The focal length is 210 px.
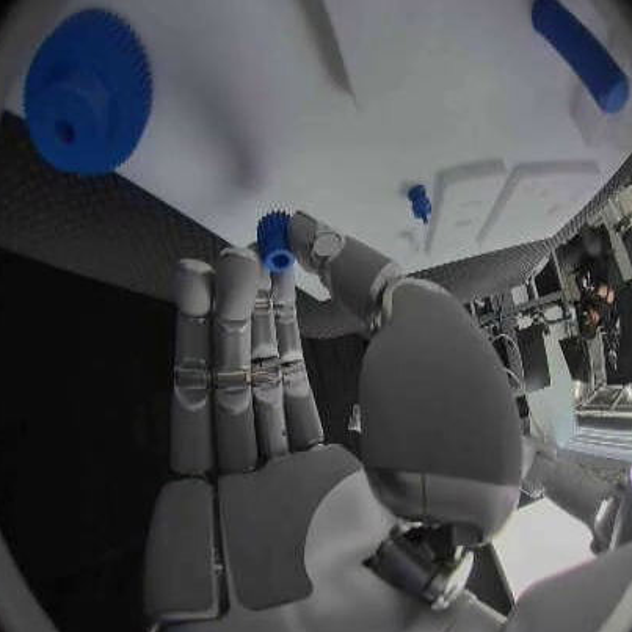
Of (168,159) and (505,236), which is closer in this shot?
(168,159)

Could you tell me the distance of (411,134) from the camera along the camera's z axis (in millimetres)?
89

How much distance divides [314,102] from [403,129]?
0.154 ft

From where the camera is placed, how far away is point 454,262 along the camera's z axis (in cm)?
25.9

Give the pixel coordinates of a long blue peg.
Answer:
[579, 52]

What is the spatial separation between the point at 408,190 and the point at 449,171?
1.20 inches

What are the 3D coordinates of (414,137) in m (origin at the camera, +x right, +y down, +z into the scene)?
(0.051, -0.077, 0.091)

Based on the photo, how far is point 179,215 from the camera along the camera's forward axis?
12.1cm

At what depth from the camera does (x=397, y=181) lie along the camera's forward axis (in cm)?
12.1

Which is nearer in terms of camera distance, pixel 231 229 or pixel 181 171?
pixel 181 171

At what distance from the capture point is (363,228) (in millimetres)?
167

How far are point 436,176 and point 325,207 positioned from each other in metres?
0.08

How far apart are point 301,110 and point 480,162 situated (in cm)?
11.7

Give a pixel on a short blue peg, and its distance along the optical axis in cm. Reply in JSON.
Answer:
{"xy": [417, 203], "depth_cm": 12.5}

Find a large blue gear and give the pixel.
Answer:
[88,91]

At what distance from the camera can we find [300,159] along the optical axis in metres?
0.10

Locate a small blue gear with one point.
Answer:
[275, 239]

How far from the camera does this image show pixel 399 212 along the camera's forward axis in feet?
0.50

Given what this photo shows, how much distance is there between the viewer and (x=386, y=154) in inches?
4.01

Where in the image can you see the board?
(425,60)

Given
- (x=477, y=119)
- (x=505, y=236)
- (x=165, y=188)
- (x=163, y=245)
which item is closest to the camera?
(x=477, y=119)

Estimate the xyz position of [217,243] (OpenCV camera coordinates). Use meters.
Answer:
(-0.081, -0.047, 0.159)
